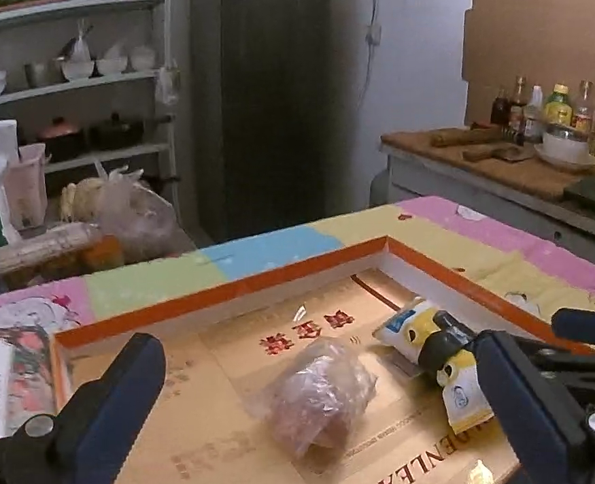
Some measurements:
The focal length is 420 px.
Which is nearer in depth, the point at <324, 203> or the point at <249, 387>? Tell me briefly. The point at <249, 387>, by the look of it.
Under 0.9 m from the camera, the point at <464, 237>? yes
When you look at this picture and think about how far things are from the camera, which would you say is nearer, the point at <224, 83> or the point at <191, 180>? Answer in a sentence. The point at <224, 83> is nearer the lens.
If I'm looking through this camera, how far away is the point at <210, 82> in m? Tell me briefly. Approximately 1.77 m.
